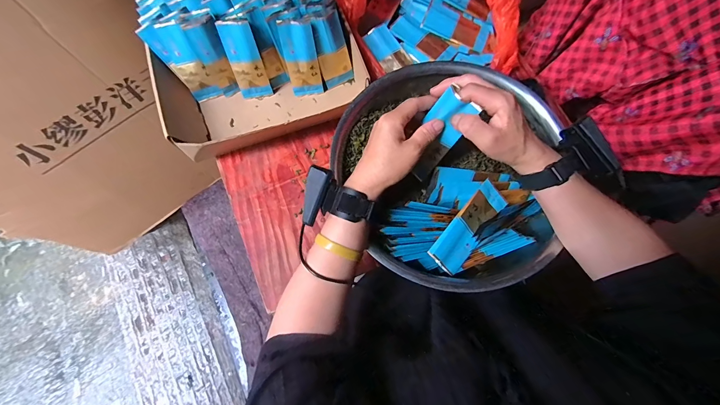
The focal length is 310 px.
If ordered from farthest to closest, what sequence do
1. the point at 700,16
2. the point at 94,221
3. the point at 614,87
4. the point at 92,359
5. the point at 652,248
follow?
1. the point at 92,359
2. the point at 94,221
3. the point at 614,87
4. the point at 700,16
5. the point at 652,248

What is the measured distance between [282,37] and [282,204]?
264 millimetres

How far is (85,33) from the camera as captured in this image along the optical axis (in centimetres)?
56.5

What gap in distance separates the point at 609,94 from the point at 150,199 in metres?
1.178

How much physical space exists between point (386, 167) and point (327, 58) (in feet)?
0.943

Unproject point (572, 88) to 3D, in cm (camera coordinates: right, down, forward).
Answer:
(40.7, -22.0, 58.8)

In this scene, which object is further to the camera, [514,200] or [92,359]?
[92,359]

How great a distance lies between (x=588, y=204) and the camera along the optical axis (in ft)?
1.143

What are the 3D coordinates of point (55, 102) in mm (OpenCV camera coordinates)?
(-602, -197, 603)

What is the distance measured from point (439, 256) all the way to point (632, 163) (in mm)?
394

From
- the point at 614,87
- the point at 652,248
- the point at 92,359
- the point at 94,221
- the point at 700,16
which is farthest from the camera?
the point at 92,359

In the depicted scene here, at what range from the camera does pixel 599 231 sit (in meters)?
0.348

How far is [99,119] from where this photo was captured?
0.670 m

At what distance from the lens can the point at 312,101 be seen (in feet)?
1.866

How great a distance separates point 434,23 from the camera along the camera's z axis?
0.572 meters

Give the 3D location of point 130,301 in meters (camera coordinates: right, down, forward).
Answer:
(-0.768, 0.331, 1.022)

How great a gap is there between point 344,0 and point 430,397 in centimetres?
60.1

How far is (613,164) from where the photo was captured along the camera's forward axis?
0.339 meters

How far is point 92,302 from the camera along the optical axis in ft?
3.620

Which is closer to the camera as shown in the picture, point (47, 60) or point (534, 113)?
point (534, 113)

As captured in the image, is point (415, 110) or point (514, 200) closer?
point (415, 110)

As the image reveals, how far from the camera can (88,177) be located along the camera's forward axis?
0.756m

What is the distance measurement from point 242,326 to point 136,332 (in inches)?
15.07
